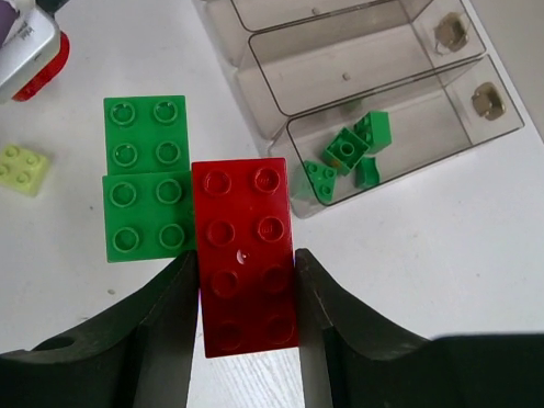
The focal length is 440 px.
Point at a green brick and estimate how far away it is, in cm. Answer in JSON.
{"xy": [149, 217], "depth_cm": 15.5}
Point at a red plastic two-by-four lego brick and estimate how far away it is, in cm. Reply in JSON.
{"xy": [242, 205], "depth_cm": 14.2}
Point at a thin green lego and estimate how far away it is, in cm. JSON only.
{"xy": [347, 148], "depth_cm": 40.7}
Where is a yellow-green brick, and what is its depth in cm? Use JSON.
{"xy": [21, 168], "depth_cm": 33.0}
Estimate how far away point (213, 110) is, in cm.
40.1
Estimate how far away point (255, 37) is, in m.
0.364
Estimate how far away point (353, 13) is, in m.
0.400
